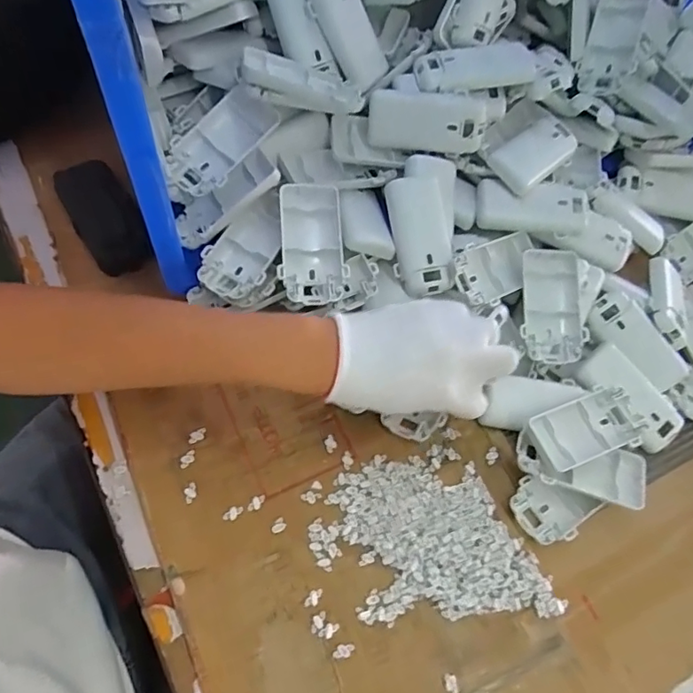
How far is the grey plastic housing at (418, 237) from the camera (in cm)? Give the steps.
Edges: (409, 177), (430, 295)
Real span ≈ 9.8 cm
Apparent span = √((430 − 409)² + (295 − 177)²) = 120 px
Focal length ≈ 540 px
Depth = focal length × real span / apparent span = 540 × 9.8 / 120 = 44.1 cm
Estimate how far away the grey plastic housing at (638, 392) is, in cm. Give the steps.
Edges: (589, 356), (672, 440)
Real span ≈ 10.0 cm
Apparent span = √((672 − 589)² + (440 − 356)²) = 118 px
Depth = focal length × real span / apparent span = 540 × 10.0 / 118 = 45.8 cm
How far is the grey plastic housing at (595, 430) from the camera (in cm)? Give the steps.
Edges: (548, 459), (643, 418)
Real span ≈ 8.2 cm
Apparent span = √((643 − 548)² + (459 − 418)²) = 103 px
Depth = focal length × real span / apparent span = 540 × 8.2 / 103 = 43.0 cm
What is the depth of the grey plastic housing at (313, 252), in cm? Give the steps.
Edges: (313, 184), (314, 306)
Real span ≈ 9.6 cm
Apparent span = √((314 − 313)² + (306 − 184)²) = 122 px
Depth = focal length × real span / apparent span = 540 × 9.6 / 122 = 42.5 cm
